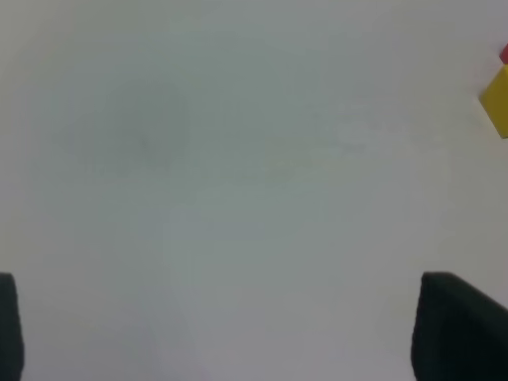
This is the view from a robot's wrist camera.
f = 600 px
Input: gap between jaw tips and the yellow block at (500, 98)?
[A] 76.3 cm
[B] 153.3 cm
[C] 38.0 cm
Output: C
